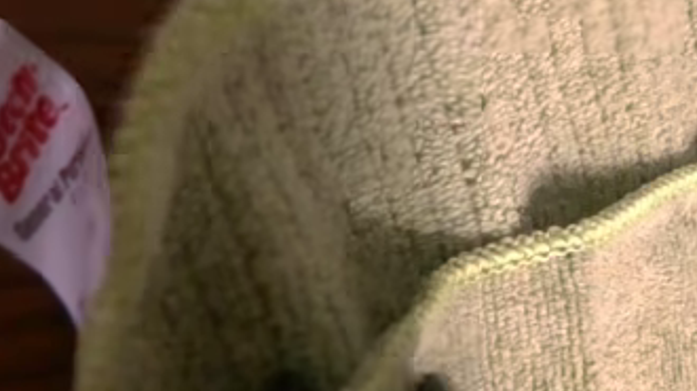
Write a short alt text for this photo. close-up of a folded, stitched-edge cleaning cloth
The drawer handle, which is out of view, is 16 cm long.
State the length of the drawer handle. 16 cm
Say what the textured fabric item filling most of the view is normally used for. wiping and cleaning surfaces
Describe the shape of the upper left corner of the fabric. rounded
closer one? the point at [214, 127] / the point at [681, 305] point at [214, 127]
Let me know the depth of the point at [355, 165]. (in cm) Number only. 10.7
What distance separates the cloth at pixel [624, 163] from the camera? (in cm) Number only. 13.8
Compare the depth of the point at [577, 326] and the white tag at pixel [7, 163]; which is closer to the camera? white tag at pixel [7, 163]
